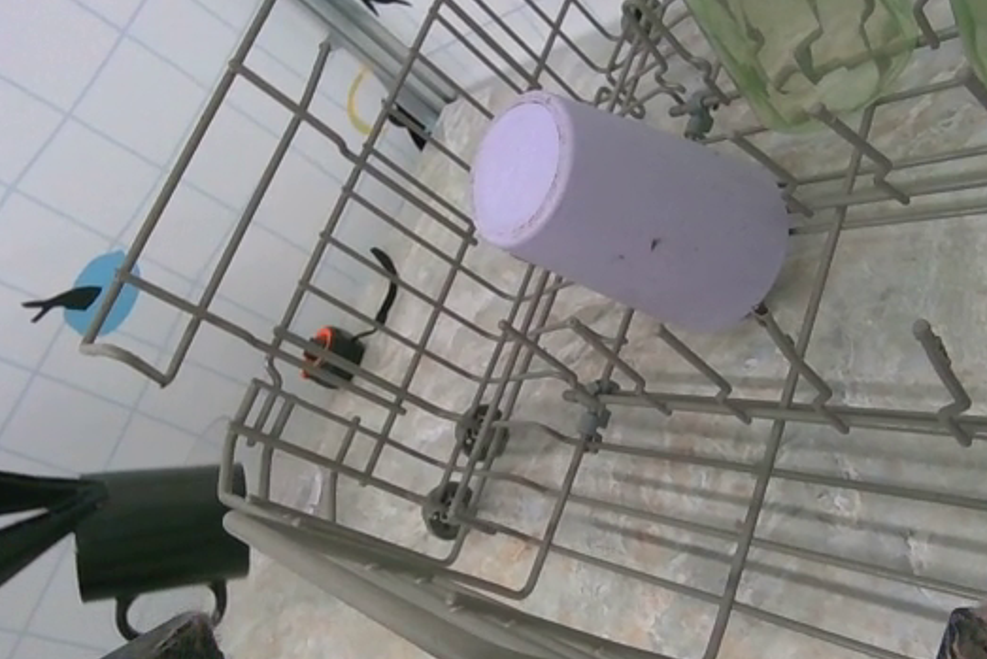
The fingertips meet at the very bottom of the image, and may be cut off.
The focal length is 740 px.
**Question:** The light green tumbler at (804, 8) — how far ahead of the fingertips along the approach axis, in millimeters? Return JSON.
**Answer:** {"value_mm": 262}

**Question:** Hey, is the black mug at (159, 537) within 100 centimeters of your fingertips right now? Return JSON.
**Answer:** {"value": true}

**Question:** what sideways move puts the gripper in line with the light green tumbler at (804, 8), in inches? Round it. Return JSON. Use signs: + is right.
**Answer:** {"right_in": 4}

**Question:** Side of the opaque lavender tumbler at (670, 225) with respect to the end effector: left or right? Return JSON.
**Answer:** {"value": "right"}

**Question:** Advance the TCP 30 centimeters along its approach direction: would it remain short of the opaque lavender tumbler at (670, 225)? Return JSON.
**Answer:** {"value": false}

